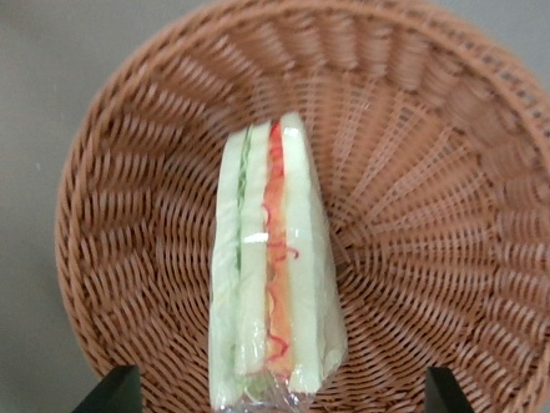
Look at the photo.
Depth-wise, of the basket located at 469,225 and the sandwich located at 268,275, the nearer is the sandwich.
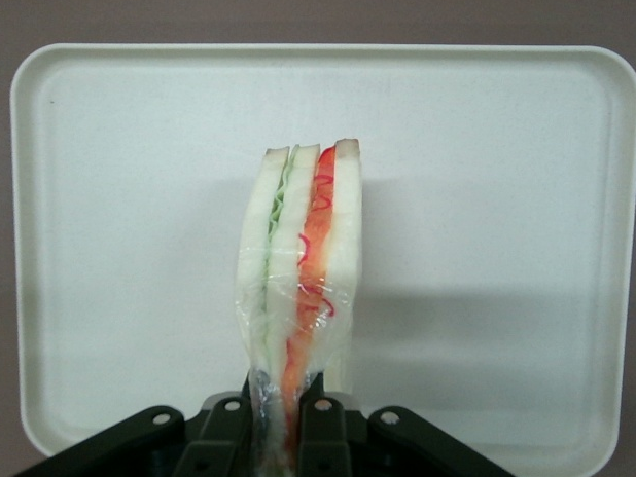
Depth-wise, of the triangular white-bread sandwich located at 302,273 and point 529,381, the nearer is the triangular white-bread sandwich located at 302,273.
